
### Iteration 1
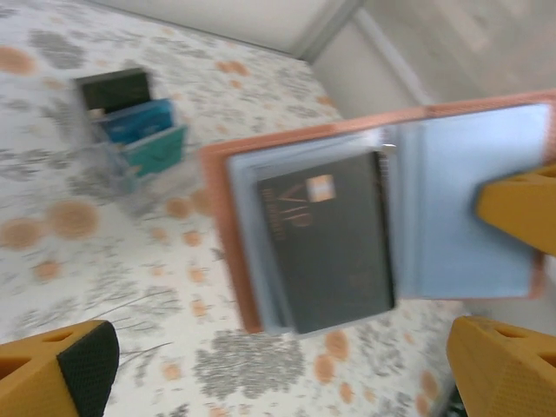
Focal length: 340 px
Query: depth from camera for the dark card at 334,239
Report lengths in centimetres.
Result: about 15.0 cm
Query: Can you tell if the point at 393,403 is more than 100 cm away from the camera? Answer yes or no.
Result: no

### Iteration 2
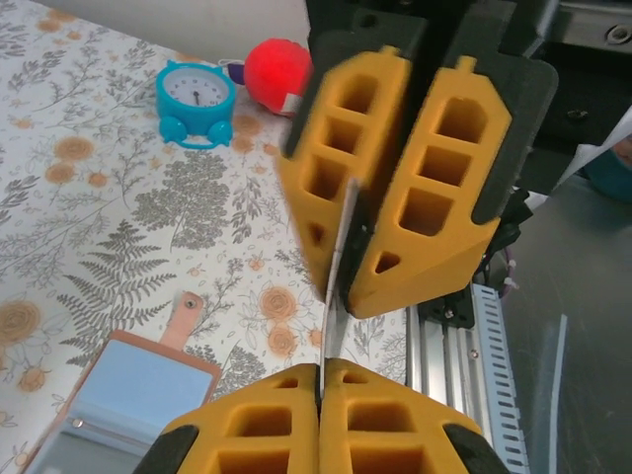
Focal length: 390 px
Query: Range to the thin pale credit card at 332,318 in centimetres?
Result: about 9.1 cm
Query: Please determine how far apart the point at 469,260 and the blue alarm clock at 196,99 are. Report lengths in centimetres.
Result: about 51.1 cm
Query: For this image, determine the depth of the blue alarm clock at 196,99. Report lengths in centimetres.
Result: about 52.3 cm

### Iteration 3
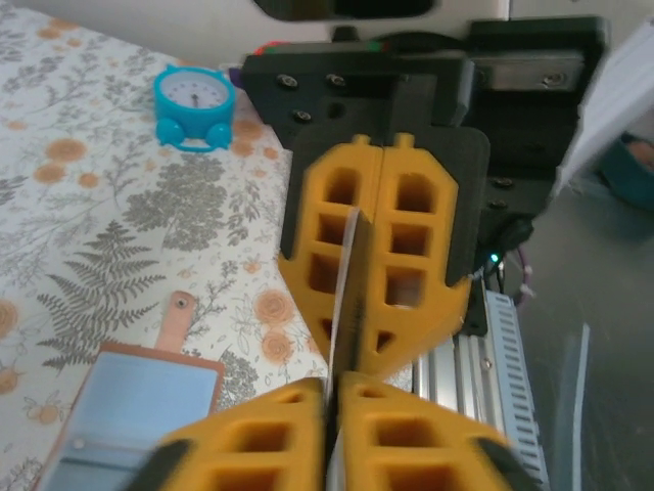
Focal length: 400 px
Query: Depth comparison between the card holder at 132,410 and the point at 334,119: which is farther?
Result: the card holder at 132,410
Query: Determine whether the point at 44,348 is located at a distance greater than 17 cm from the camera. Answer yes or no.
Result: yes
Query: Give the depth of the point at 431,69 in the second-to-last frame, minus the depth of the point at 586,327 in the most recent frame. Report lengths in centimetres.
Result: -38.2 cm
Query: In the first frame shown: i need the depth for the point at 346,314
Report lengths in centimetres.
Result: about 16.5 cm
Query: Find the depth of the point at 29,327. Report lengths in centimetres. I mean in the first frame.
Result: about 25.2 cm
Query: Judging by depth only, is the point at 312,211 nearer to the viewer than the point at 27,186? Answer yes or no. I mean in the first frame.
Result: yes
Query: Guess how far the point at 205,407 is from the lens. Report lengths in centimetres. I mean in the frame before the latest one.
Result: about 7.0 cm
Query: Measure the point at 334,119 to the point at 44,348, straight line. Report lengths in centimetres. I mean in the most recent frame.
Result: about 33.4 cm
